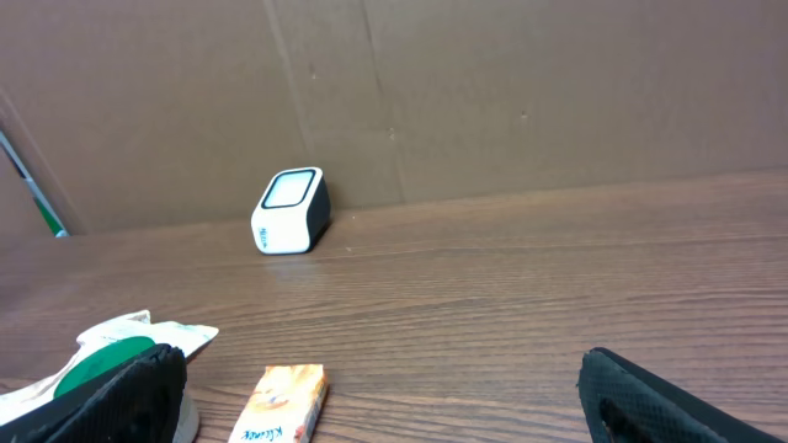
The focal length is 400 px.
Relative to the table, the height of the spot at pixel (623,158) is 37 mm.
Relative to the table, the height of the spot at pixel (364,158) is 84 mm.
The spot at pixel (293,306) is 0 mm above the table.
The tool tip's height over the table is 187 mm.
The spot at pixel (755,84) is 114 mm above the table.
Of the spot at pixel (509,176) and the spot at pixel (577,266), the spot at pixel (509,176) is higher.
